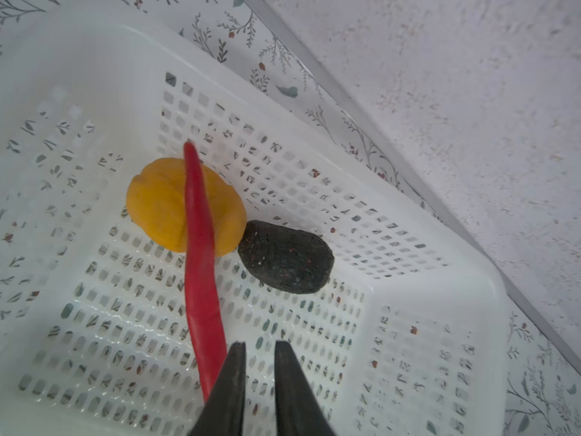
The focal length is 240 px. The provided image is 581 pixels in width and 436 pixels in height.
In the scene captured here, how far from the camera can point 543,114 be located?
0.27 metres

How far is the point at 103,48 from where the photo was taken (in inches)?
4.45

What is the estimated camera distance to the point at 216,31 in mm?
254

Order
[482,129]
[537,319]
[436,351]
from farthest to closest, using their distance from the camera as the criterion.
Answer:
[537,319], [482,129], [436,351]

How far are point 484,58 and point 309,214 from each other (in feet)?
0.73

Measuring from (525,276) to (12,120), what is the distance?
61.2 cm

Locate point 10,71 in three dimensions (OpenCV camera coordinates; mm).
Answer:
(-122, -60, 91)

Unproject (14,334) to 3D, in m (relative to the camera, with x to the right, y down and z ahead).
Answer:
(-0.192, 0.077, 0.147)

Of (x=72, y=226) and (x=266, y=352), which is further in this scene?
(x=266, y=352)

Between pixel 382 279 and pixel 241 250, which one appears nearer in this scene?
pixel 241 250

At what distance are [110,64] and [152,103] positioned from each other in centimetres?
3.0

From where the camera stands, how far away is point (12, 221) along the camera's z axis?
11.8 cm

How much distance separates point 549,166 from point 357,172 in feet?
0.89

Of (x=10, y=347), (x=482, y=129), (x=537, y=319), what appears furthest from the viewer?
(x=537, y=319)

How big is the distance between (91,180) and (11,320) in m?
0.10

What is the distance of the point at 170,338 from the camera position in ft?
0.63

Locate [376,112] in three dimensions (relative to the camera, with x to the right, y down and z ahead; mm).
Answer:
(114, -135, 346)

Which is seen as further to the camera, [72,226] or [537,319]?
[537,319]

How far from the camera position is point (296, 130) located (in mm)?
152

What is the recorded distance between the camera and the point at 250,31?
0.895 feet

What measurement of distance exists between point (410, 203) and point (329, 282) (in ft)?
0.38

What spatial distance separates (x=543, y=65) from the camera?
242 millimetres

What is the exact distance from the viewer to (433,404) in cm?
20.9
